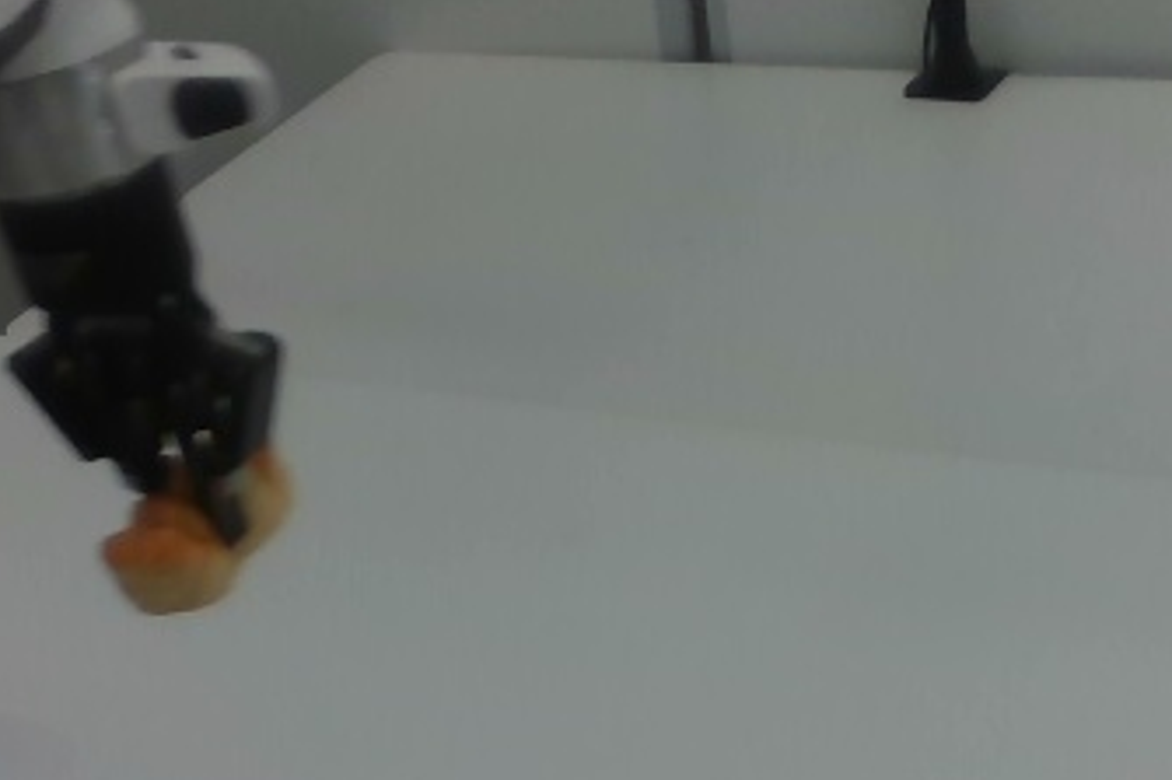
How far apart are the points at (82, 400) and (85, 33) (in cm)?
18.9
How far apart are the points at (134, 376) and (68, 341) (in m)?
0.041
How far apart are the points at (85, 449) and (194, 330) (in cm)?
9.8
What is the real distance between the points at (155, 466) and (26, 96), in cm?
19.6
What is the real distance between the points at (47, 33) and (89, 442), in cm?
20.3
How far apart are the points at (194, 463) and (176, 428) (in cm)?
2.0
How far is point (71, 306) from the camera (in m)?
0.880
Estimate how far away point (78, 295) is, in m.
0.877
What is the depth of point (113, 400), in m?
0.931
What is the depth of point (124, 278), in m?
0.878
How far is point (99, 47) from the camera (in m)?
0.850
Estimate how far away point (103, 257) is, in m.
0.872
